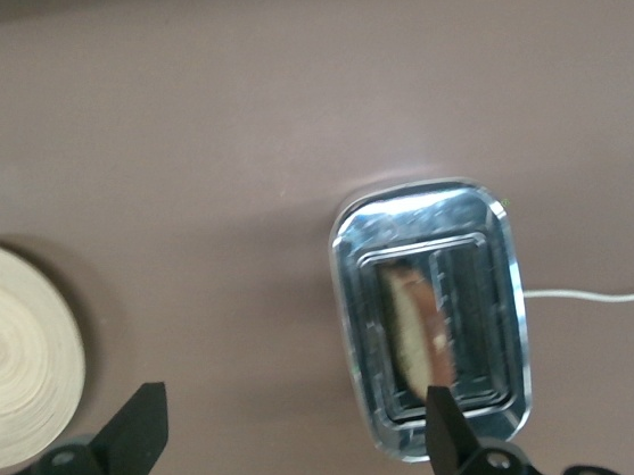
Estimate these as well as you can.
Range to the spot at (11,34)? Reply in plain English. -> Measured from the camera, the spot at (11,34) is 547mm away.
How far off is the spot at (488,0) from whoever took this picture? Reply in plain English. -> From the viewpoint of this photo, the spot at (488,0) is 511mm away.
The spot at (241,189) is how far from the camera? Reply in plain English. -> The estimated depth of the spot at (241,189) from the camera is 555mm.
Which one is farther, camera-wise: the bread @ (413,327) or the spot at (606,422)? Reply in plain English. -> Of the bread @ (413,327) and the spot at (606,422), the one sitting further away is the spot at (606,422).
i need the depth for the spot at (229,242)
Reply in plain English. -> The spot at (229,242) has a depth from the camera of 565mm.
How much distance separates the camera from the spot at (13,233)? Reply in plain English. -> From where the picture was taken, the spot at (13,233) is about 581mm away.
